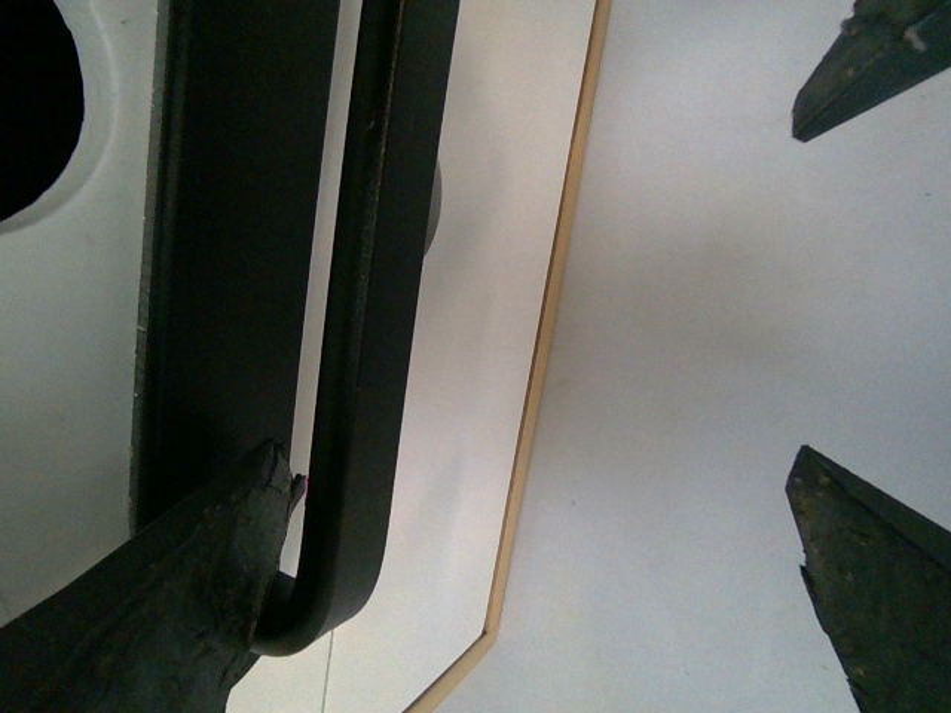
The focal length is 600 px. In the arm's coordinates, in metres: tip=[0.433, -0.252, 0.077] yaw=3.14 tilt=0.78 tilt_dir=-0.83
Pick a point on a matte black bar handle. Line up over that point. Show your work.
Matte black bar handle: pixel (378, 297)
Where the gripper would land: (705, 434)
Error right in the picture: about -0.003 m
Error up in the picture: about 0.029 m
Picture right, in the arm's axes = (cos(yaw), sin(yaw)) = (cos(3.14), sin(3.14)) = (-1.000, 0.002)
Picture up, in the arm's axes = (-sin(yaw), cos(yaw)) = (-0.002, -1.000)
Move = error right * picture right + error up * picture up = -0.003 * (-1.000, 0.002) + 0.029 * (-0.002, -1.000) = (0.003, -0.029) m
Goal = tip + move = (0.433, -0.252) + (0.003, -0.029) = (0.436, -0.281) m
Distance to move = sqrt(0.003^2 + (-0.029)^2) = 0.029 m
Lined up before moving (within 0.02 m)? 0.029 >= 0.02, so no
